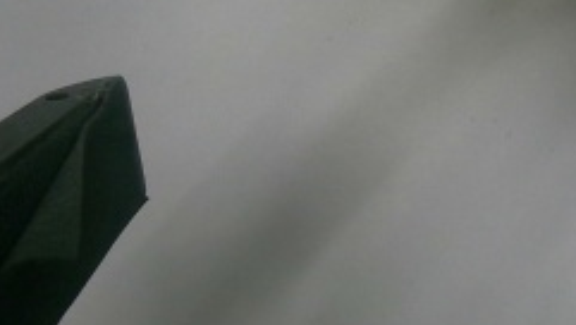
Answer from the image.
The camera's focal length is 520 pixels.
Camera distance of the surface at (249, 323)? 15.0 cm
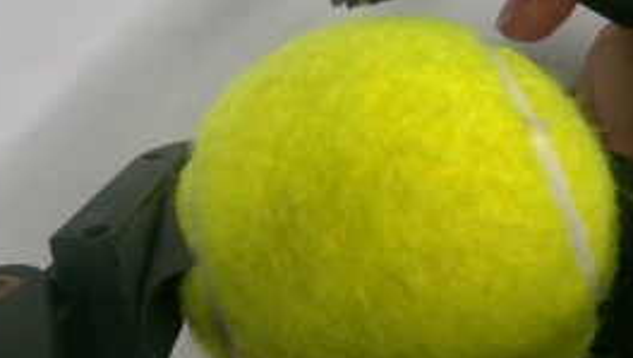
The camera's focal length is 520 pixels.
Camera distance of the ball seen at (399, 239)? 5.1 cm
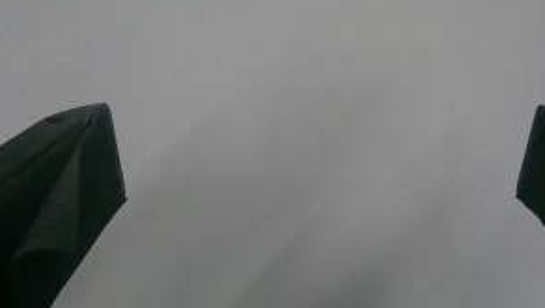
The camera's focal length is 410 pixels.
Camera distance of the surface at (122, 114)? 17.1 cm
